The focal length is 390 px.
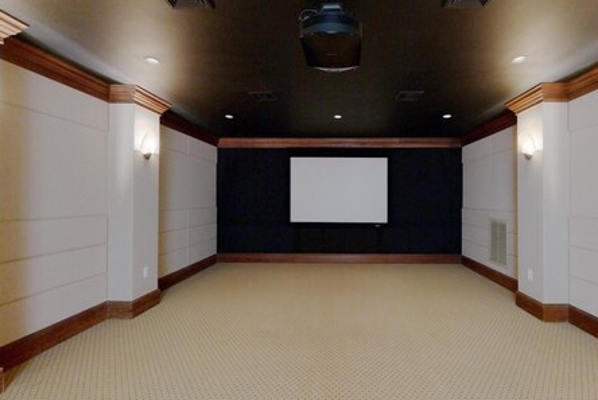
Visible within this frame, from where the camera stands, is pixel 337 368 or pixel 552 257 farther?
pixel 552 257

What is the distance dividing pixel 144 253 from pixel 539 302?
14.6 ft

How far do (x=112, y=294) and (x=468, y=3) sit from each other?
432 centimetres

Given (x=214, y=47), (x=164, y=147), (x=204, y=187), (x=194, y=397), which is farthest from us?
(x=204, y=187)

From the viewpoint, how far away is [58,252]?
3721 mm

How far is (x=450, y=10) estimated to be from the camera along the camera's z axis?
2323 mm

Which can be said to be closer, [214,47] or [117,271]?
[214,47]

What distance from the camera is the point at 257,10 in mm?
2463

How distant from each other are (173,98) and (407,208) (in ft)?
15.3

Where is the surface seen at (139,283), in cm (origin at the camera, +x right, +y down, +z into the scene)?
(-176, 94, 454)

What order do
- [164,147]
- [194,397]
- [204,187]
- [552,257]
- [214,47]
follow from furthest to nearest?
[204,187] → [164,147] → [552,257] → [214,47] → [194,397]

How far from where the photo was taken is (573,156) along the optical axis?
12.1ft

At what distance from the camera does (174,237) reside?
6.02 metres

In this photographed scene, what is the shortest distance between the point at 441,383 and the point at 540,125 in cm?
293

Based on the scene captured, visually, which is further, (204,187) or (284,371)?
(204,187)

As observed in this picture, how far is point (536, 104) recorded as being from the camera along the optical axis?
3976 mm

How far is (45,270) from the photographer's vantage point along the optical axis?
357 cm

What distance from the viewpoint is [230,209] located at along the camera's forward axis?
25.5 feet

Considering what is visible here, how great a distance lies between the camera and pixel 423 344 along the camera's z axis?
3308mm

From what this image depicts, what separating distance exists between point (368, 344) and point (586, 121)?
2994mm

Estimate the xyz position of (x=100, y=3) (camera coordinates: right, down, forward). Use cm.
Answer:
(-120, -120, 249)

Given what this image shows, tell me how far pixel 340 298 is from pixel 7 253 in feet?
11.0

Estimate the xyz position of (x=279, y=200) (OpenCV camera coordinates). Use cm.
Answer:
(-35, 0, 774)
